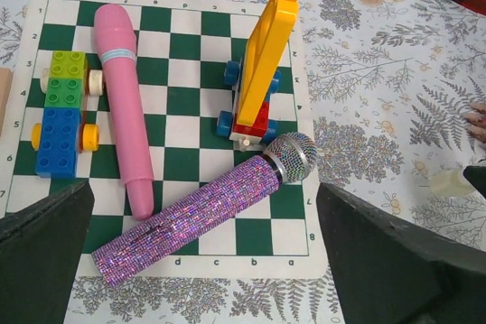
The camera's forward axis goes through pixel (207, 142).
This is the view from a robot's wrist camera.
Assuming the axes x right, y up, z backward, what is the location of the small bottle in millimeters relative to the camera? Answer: (268, -46, -427)
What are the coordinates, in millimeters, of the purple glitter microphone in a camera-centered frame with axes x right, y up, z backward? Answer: (76, -20, -376)
